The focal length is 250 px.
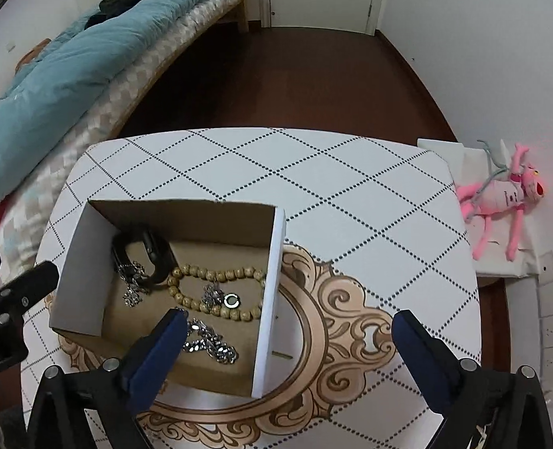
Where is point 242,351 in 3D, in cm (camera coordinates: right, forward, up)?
(-2.9, 18.0, -10.2)

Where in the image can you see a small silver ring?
[231,301]

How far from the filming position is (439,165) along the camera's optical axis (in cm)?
26.7

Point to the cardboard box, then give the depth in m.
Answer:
[274, 289], 0.136 m

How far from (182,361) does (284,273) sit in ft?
0.39

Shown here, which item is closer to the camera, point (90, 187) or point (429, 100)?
point (90, 187)

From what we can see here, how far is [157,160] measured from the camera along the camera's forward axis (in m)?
0.28

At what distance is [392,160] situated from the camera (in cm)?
26.9

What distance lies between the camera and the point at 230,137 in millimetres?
291

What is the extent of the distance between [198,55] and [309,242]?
5.637 ft

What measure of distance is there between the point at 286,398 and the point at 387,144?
0.986 ft

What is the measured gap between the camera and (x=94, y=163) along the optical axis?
0.963 feet

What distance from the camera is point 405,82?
1.15 metres

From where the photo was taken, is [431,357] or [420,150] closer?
[431,357]

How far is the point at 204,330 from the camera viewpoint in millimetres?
187

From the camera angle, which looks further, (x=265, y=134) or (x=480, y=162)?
(x=480, y=162)

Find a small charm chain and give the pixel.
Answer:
(131, 285)

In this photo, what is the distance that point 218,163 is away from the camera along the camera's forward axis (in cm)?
27.2

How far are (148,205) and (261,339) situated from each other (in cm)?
12.9

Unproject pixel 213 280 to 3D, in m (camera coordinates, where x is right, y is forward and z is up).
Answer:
(-0.054, 0.204, -0.048)
